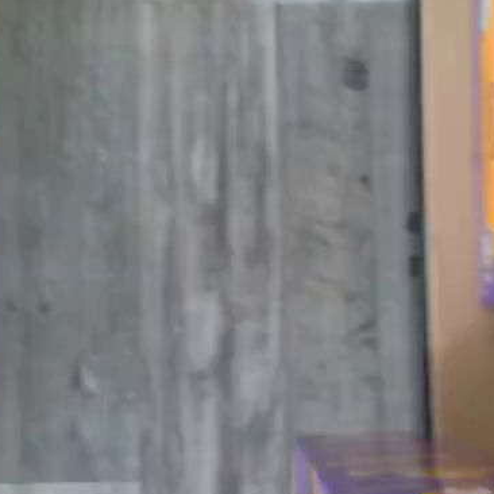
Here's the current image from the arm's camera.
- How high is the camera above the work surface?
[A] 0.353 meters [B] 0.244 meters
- [A]
